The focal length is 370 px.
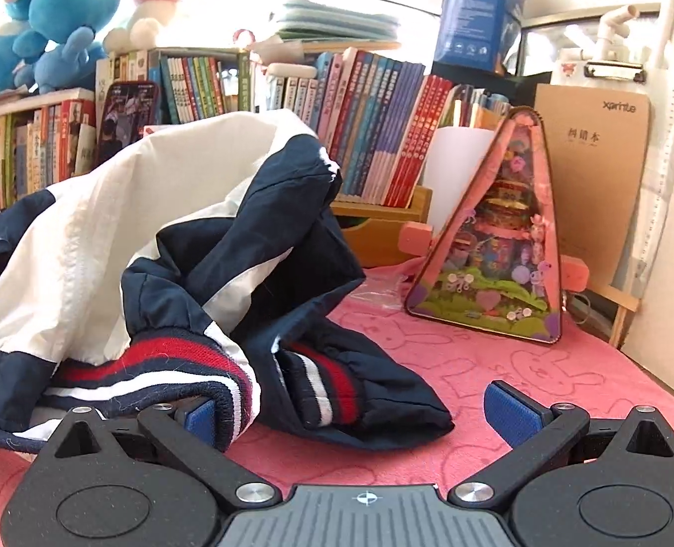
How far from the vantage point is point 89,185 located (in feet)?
0.762

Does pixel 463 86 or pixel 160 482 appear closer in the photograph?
pixel 160 482

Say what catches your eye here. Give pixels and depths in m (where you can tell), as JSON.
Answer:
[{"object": "striped cuff", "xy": [329, 390], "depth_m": 0.210}, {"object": "hem", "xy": [160, 370]}, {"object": "jacket", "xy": [110, 231], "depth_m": 0.231}, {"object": "pink triangular toy house", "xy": [498, 246], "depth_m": 0.366}, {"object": "cardboard box", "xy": [598, 171], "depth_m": 0.389}]

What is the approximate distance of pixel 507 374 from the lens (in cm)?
30.4

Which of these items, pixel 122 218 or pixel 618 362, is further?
pixel 618 362

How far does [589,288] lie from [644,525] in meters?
0.462

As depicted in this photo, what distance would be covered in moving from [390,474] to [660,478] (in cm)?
17.5

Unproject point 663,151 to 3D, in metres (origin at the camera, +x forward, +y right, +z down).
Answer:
(0.307, 0.395, -0.160)

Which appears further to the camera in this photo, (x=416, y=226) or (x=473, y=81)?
(x=473, y=81)

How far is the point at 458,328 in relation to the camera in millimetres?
387

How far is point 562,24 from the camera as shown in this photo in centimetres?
47.8

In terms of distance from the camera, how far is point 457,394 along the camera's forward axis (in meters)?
0.275

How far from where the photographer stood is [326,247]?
26.6cm

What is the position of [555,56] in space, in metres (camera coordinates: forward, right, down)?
(0.521, 0.395, -0.415)

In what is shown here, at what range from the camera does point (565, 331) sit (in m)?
0.390

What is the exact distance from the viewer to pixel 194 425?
90mm

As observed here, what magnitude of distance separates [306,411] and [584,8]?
0.716 metres

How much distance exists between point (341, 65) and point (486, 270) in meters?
0.336
